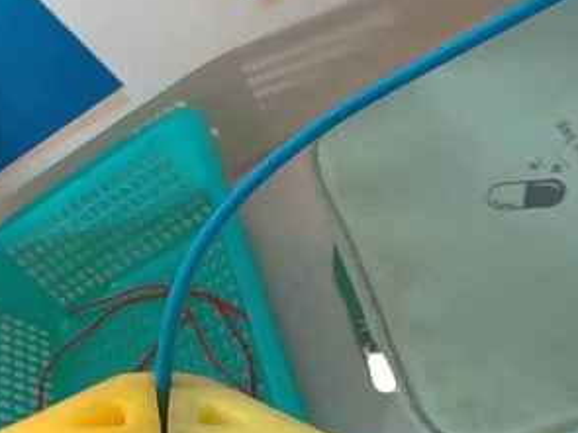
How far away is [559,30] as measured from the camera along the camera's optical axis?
1.544ft

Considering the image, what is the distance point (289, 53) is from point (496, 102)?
21.4 centimetres

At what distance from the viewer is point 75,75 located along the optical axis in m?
0.59

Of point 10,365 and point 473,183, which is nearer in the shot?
point 473,183

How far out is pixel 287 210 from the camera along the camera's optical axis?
0.63 m

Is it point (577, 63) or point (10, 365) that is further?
point (10, 365)

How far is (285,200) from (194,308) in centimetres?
11.3

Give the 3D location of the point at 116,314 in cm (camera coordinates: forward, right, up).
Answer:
(65.3, -14.7, -8.4)

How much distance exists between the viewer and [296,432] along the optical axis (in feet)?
0.26

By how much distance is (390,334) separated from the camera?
1.384ft

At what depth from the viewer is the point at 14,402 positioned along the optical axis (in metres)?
0.59

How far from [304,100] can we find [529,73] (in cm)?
24.2

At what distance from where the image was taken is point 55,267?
25.62 inches

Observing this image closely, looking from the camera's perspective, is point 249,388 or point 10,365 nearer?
point 249,388

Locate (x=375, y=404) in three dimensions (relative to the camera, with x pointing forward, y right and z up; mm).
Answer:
(506, 51, -115)

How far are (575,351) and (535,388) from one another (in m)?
0.02

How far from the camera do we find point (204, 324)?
60.2 centimetres
